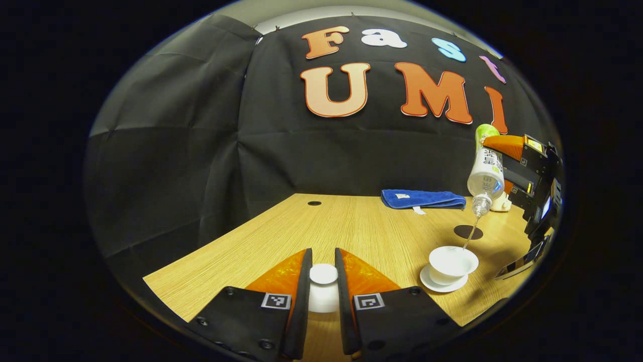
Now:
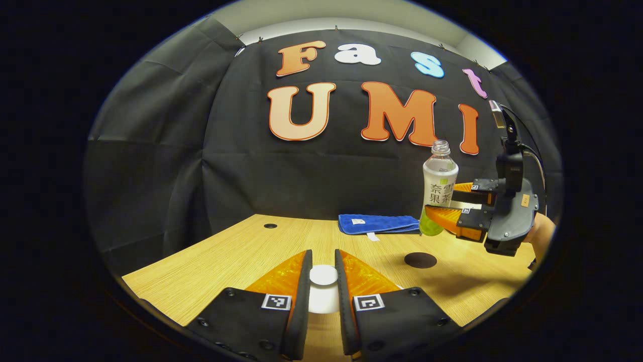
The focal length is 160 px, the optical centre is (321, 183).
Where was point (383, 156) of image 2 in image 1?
[423, 131]
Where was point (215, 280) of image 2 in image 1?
[270, 263]
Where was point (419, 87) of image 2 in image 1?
[447, 69]
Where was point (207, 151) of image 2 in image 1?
[242, 133]
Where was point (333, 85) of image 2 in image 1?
[367, 65]
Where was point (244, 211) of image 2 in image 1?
[285, 191]
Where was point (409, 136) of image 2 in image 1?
[446, 113]
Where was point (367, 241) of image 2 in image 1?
[415, 214]
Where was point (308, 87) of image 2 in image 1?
[342, 67]
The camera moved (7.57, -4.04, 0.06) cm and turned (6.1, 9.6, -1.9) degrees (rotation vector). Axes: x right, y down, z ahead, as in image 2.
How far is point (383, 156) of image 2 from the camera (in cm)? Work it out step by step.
Same point in image 1: (423, 131)
Lens distortion: too large to triangulate
Estimated depth ~ 62.5 cm
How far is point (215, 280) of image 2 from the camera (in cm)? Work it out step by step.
Same point in image 1: (270, 263)
Lens distortion: too large to triangulate
Estimated depth ~ 21.2 cm
